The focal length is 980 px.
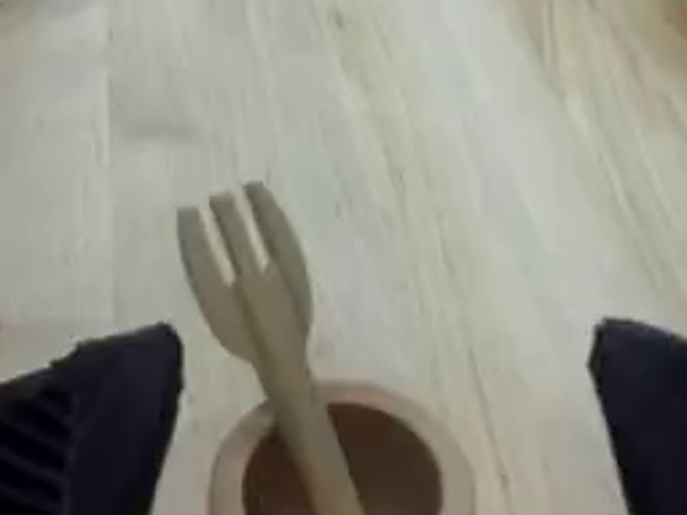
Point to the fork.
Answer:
[277, 358]

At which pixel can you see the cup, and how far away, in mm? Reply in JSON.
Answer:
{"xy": [430, 481], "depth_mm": 220}

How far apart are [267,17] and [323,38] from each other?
0.029 metres

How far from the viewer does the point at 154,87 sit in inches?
15.68

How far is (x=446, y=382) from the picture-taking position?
0.303 metres

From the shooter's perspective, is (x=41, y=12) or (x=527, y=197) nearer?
(x=527, y=197)

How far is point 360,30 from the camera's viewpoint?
0.433 meters

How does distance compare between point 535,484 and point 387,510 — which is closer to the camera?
point 387,510

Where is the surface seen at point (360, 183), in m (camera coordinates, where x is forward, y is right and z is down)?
(0.365, 0.007, -0.027)

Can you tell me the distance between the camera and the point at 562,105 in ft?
1.322

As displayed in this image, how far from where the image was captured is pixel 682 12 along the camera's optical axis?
45.6 cm

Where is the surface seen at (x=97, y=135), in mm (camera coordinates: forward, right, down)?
(377, -93, -46)

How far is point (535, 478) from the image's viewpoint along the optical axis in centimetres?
28.1

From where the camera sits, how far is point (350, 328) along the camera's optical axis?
1.037 ft

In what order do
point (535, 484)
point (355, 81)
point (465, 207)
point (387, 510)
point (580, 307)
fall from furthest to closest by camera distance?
point (355, 81)
point (465, 207)
point (580, 307)
point (535, 484)
point (387, 510)

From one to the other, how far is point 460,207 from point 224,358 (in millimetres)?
107

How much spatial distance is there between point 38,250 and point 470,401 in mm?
153

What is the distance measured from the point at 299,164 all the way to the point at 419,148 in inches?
1.88

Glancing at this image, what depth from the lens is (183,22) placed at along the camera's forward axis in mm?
431
